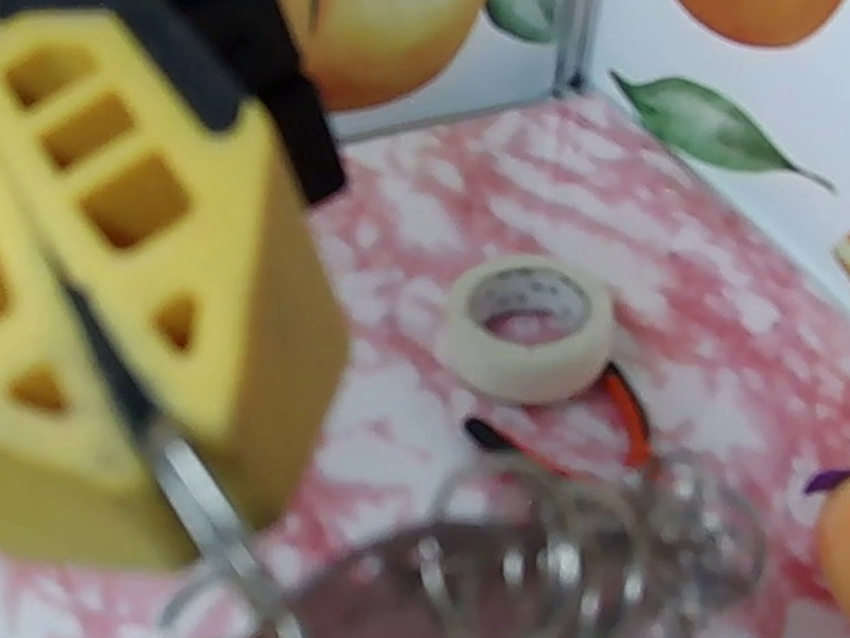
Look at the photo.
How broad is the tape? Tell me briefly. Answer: It measures about 11.4 cm.
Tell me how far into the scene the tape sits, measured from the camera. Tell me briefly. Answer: Estimated at 56.9 cm.
